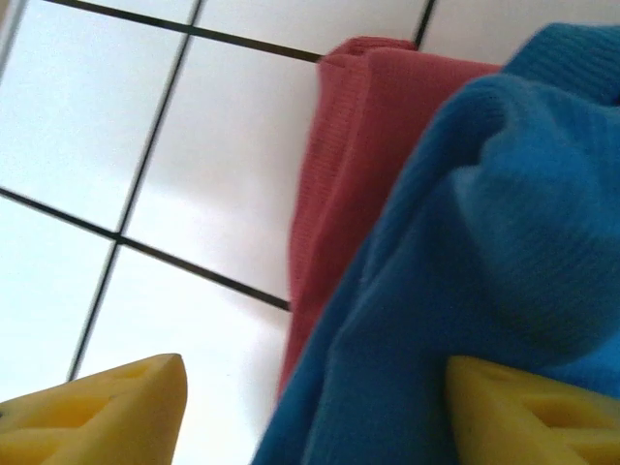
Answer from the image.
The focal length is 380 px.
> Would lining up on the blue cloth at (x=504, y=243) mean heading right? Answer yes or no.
Yes
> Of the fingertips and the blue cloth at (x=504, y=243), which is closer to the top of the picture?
The blue cloth at (x=504, y=243)
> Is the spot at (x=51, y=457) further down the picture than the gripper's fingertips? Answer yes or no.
Yes
